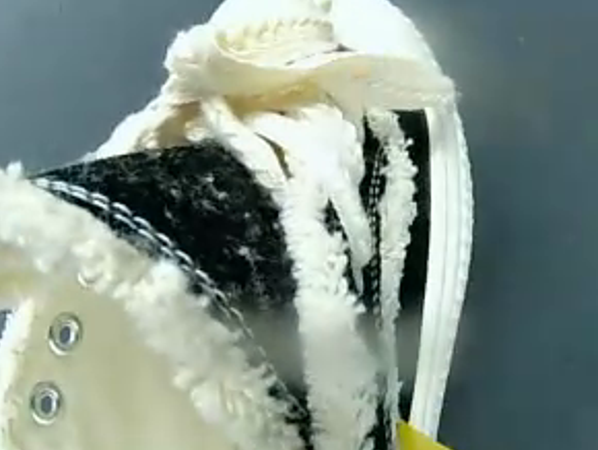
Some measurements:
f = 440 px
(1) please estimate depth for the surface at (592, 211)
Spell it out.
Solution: Two hundred millimetres.
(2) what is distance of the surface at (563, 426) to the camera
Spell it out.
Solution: One hundred ninety-four millimetres.
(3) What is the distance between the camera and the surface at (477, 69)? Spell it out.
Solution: Two hundred eleven millimetres.
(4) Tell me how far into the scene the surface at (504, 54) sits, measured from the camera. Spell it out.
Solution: Two hundred ten millimetres.
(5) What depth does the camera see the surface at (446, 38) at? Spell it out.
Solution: Two hundred thirteen millimetres.
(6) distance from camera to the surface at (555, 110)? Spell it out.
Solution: Two hundred six millimetres.
